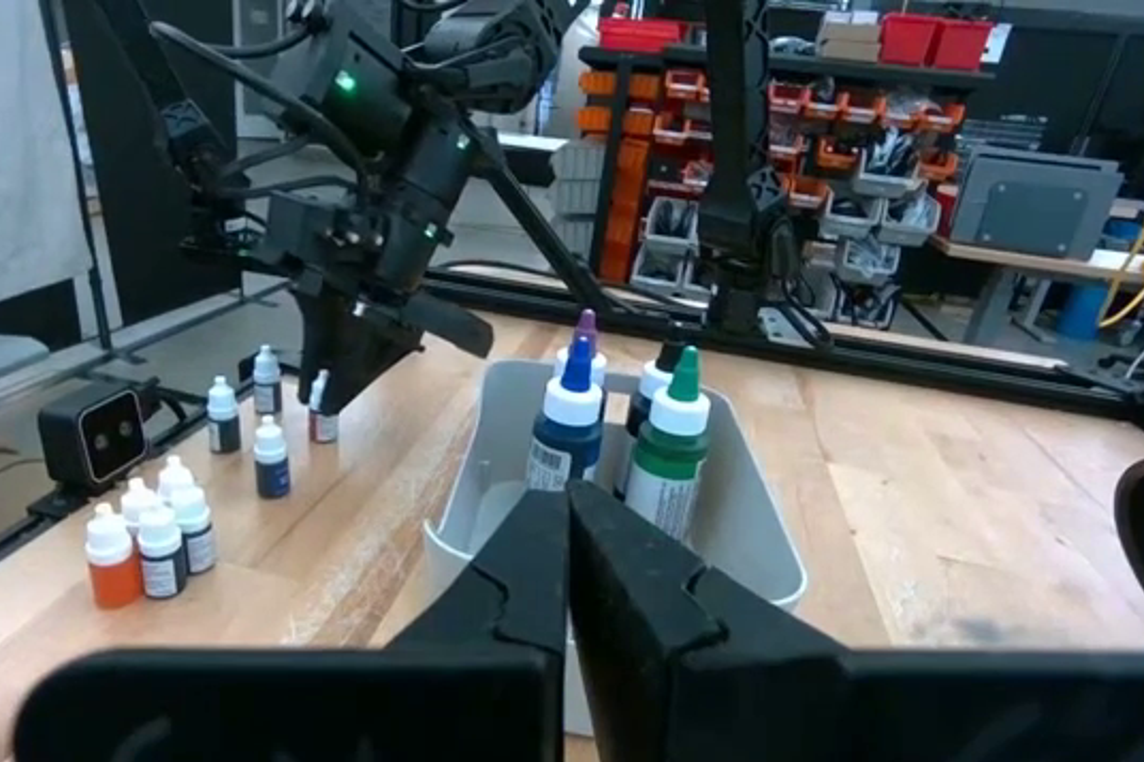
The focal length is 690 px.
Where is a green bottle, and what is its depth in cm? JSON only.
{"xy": [671, 447], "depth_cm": 33.1}
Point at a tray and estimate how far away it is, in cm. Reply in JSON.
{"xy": [741, 541], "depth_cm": 30.4}
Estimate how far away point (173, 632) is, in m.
0.297
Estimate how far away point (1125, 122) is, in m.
3.229
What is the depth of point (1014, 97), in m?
3.334
